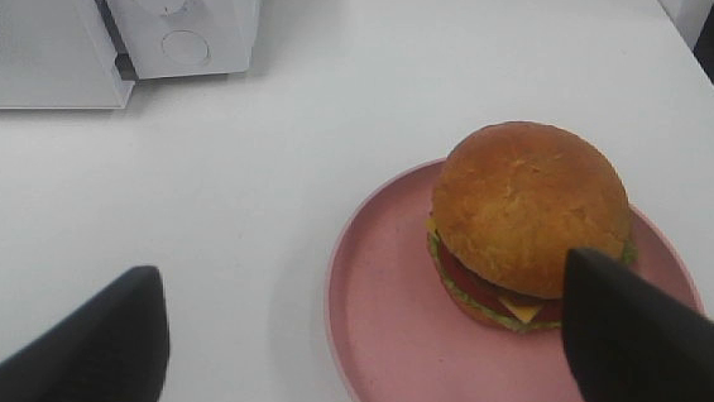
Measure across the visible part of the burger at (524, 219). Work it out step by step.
Actual span ≈ 11.3 cm
Endpoints: (446, 289), (600, 153)
Span in pixels = √((600 − 446)² + (289 − 153)²) = 205 px
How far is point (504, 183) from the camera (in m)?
0.32
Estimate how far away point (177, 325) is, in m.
0.38
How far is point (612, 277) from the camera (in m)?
0.10
